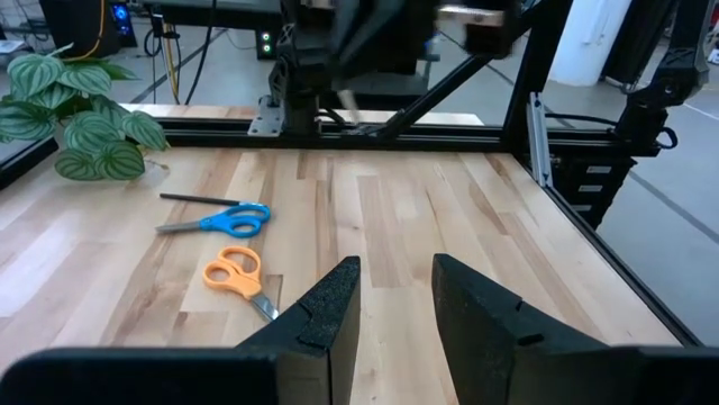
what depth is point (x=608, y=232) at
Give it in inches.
72.4
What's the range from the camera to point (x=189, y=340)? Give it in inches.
11.7
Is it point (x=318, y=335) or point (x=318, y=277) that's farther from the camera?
point (x=318, y=277)
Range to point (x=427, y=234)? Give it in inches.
17.0
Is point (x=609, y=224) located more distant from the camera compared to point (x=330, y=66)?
yes
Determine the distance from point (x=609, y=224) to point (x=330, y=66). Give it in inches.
83.7
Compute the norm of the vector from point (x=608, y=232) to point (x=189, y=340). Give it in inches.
81.9
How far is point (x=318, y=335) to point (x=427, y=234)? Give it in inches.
15.0
